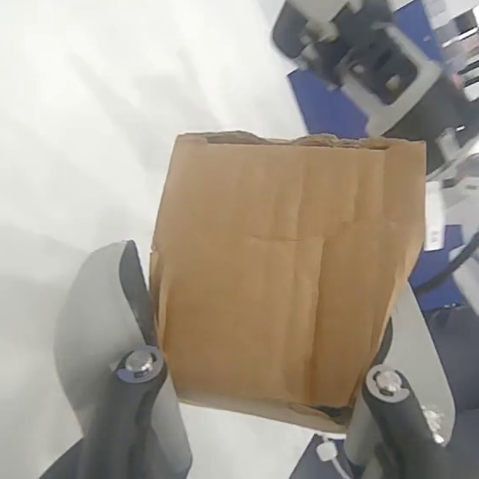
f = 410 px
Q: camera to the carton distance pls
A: Estimated at 0.113 m.
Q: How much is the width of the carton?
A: My estimate is 0.069 m.
